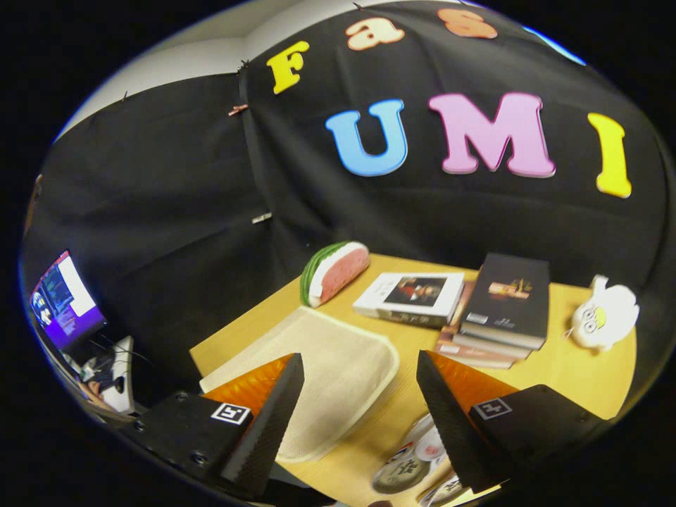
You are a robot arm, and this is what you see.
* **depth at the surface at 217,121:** 899 mm
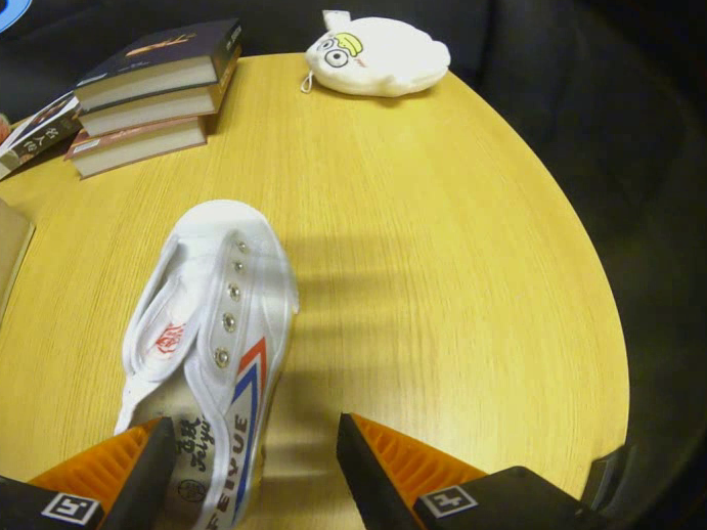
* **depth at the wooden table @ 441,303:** 226 mm
